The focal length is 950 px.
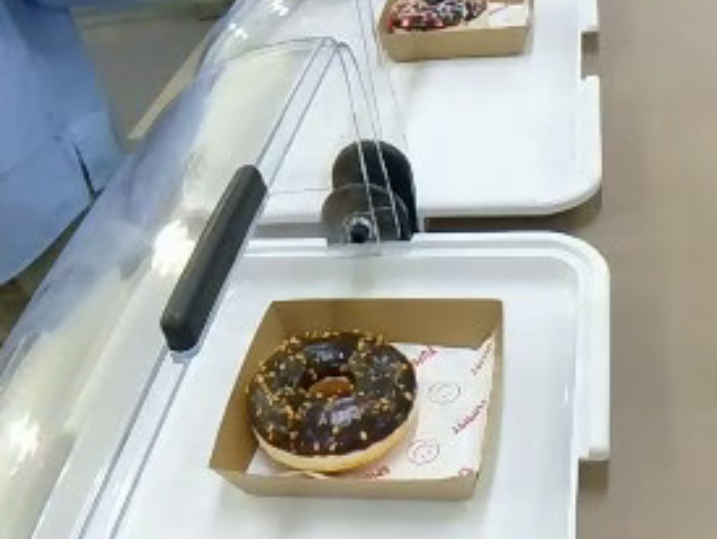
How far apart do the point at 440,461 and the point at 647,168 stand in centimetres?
30.8

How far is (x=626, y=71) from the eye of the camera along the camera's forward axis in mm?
793

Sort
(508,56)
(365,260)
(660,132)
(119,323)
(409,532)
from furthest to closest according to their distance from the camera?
(508,56) > (660,132) > (365,260) > (409,532) > (119,323)

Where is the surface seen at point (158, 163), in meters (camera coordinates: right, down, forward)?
(-0.094, -0.049, 0.435)

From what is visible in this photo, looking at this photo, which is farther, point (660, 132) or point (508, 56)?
point (508, 56)

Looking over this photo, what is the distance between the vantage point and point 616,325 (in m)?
0.553

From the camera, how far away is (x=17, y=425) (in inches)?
12.53

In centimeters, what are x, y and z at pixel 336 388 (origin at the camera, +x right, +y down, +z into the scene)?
(-1.3, 6.4, 51.3)

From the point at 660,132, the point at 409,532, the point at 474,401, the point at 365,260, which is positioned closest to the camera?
the point at 409,532

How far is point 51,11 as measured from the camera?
3.271 ft

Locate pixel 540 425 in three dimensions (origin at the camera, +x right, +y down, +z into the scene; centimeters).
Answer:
(9.6, 8.3, 49.5)

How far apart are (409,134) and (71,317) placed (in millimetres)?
442

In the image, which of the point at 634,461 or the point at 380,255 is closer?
the point at 634,461

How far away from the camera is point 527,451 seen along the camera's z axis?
19.08 inches

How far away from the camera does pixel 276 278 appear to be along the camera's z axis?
617 mm

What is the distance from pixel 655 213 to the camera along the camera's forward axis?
0.630m

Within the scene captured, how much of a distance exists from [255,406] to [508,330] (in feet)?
0.513

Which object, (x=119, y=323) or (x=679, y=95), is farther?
(x=679, y=95)

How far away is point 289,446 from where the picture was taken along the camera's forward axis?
483 millimetres

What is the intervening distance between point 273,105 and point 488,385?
0.643 ft

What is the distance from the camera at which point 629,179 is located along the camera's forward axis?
2.189ft

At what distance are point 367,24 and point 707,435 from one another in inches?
13.03

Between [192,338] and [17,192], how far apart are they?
72.8 centimetres
